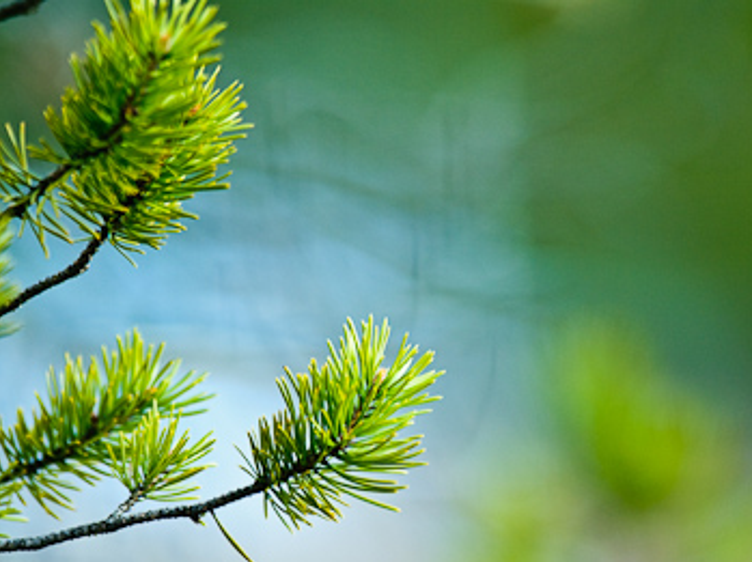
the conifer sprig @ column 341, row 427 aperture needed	0.074 m.
